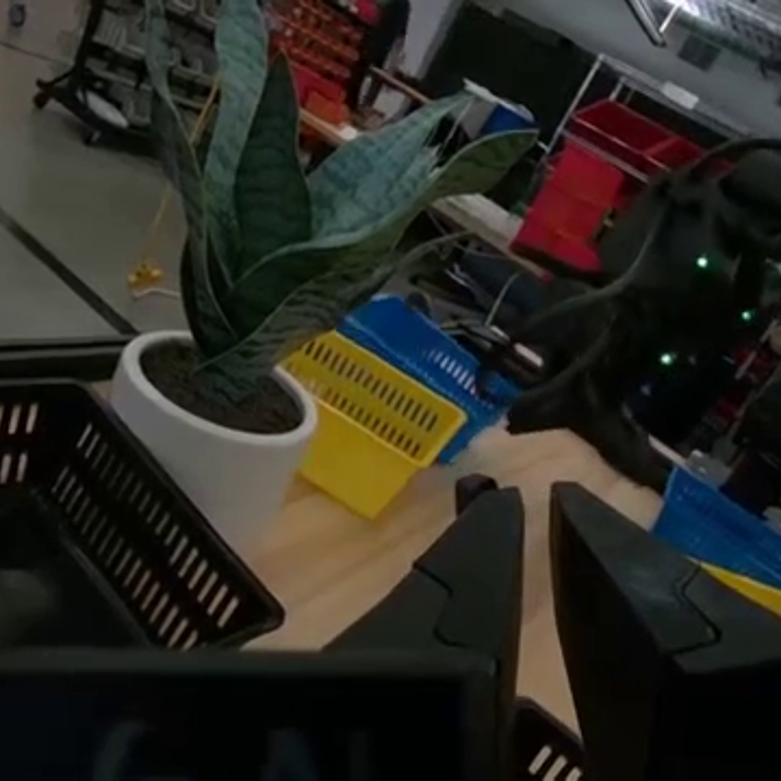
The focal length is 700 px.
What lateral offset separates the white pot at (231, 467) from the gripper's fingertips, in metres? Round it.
0.12 metres left

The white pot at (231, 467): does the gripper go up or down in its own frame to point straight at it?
down

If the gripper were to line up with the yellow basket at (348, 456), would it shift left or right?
left

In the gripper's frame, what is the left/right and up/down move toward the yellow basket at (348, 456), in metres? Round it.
0.09 metres left / 0.12 metres down

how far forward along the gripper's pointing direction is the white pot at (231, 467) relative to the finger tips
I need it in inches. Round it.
7 inches

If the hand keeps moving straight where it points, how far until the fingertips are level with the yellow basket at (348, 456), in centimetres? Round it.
29 centimetres

